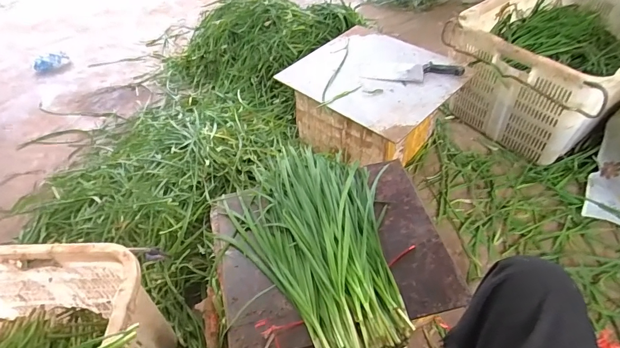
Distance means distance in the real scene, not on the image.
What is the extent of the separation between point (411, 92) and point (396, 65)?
0.431 feet

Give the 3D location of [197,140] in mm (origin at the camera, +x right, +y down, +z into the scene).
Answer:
(-360, -108, 1211)

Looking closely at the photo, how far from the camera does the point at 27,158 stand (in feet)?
4.71

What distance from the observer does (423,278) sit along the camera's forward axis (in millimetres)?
721

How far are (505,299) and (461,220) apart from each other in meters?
0.67

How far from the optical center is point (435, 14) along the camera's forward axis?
1.70m

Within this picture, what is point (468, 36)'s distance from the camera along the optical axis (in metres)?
1.08

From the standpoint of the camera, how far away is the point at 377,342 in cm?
58.8

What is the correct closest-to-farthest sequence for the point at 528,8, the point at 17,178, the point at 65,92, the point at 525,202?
the point at 525,202
the point at 528,8
the point at 17,178
the point at 65,92

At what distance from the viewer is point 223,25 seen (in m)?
1.57

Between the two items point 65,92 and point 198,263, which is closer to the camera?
point 198,263

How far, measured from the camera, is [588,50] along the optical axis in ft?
3.55

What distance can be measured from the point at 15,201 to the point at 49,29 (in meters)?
1.45

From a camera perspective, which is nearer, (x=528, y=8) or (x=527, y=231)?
(x=527, y=231)

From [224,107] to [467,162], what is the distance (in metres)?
0.87

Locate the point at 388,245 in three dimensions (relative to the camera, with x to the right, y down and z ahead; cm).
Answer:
(16.4, 15.1, 79.0)

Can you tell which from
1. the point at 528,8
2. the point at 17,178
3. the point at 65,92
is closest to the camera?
the point at 528,8

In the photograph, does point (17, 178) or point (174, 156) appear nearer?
point (174, 156)

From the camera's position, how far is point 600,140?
1050 millimetres

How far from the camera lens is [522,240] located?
104.6 cm

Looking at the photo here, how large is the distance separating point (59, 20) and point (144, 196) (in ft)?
6.18

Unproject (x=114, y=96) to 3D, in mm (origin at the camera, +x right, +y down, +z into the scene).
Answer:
(-867, -346, 1679)

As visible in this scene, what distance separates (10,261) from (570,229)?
1.33m
